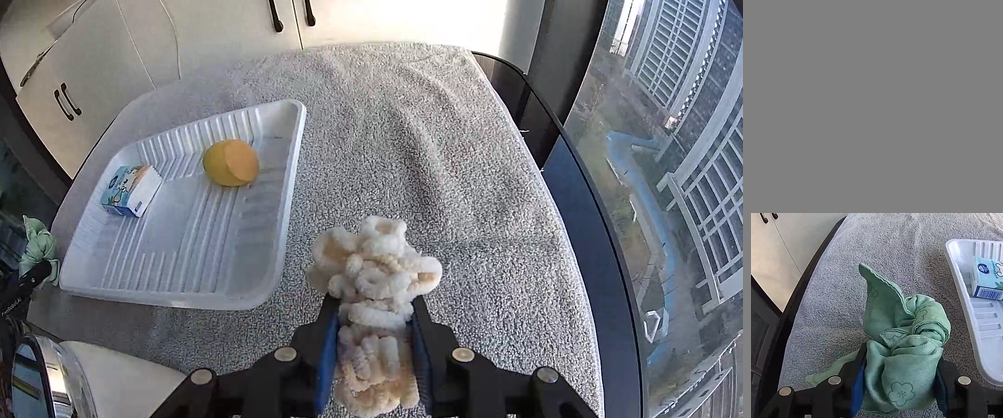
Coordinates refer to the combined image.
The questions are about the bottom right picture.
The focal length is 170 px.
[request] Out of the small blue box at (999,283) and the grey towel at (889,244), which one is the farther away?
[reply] The grey towel
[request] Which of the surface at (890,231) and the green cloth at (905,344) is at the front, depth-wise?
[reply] The green cloth at (905,344)
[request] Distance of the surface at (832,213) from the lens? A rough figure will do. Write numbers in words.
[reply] Forty-eight centimetres
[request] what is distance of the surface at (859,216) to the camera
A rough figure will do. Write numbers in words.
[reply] Thirty-six centimetres
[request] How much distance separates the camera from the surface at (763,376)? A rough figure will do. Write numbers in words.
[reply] Seventeen centimetres
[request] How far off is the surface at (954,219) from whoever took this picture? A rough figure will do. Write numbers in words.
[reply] Twenty-nine centimetres
